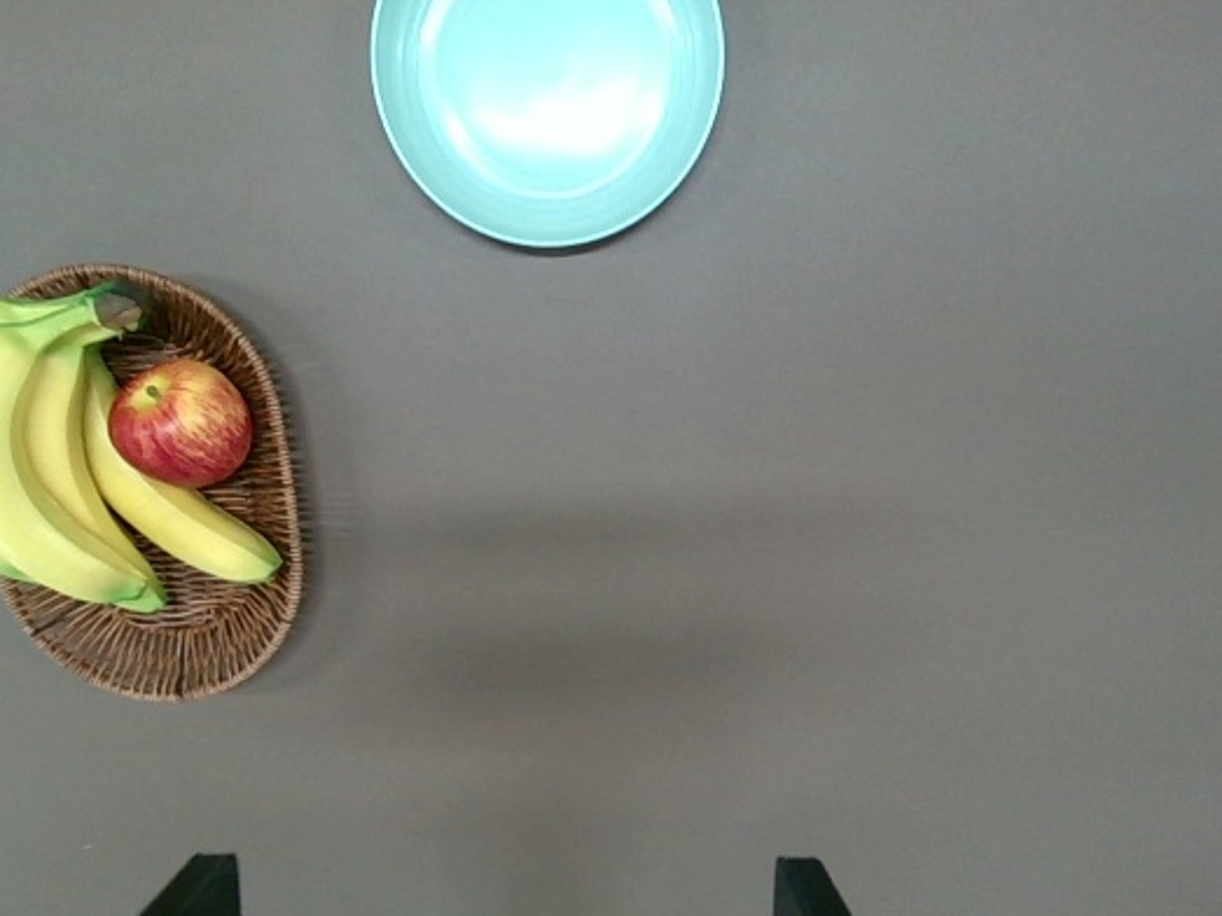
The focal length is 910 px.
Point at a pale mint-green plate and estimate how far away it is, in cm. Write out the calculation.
Pixel: (547, 92)
Endpoints: (377, 105), (718, 105)
Apparent span = 718 - 377 = 341 px
True span ≈ 19.3 cm
Distance from the camera = focal length · true span / apparent span = 910 · 19.3 / 341 = 51.5 cm
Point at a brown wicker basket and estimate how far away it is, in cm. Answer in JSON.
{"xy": [216, 634], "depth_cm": 60.6}
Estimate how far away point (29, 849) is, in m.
0.67
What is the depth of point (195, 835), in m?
0.66
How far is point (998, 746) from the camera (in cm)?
62.3
